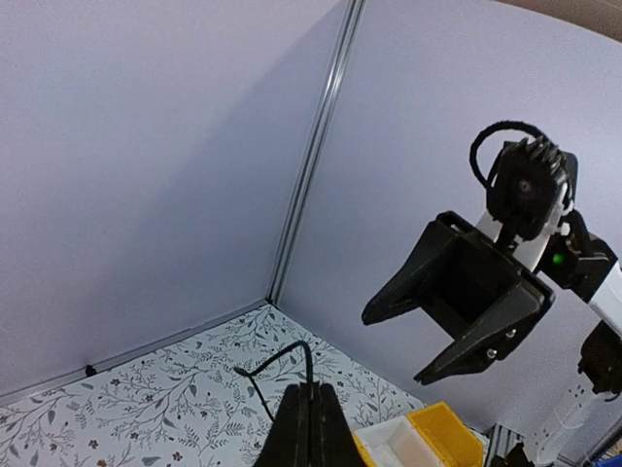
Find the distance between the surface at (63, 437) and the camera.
36.1 cm
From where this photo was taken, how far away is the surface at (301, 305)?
94.3 cm
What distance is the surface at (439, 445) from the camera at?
56.8 cm
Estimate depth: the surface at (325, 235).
87.1 cm
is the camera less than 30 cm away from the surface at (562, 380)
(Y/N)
N
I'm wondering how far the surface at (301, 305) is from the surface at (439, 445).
53.7 cm
